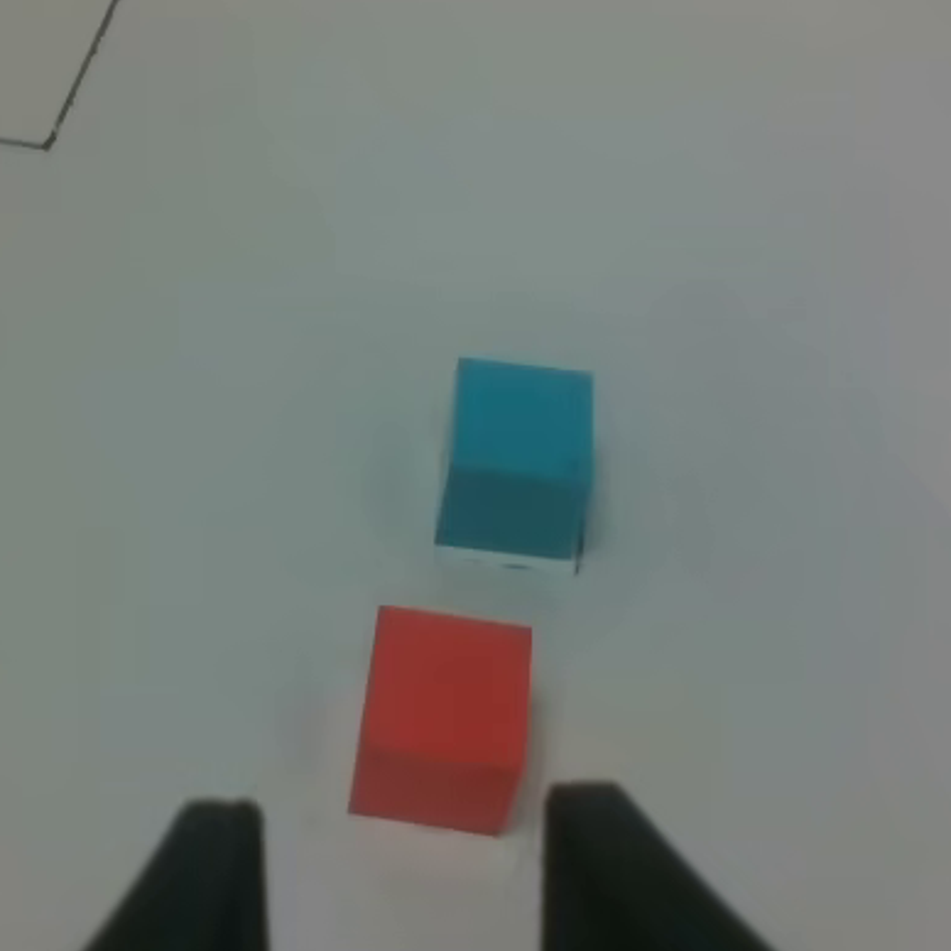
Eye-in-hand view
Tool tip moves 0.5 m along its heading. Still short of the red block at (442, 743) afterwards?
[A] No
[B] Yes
A
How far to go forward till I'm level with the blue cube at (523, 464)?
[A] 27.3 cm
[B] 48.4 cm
A
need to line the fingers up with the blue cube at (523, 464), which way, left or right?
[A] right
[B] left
A
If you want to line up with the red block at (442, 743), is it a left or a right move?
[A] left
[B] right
B
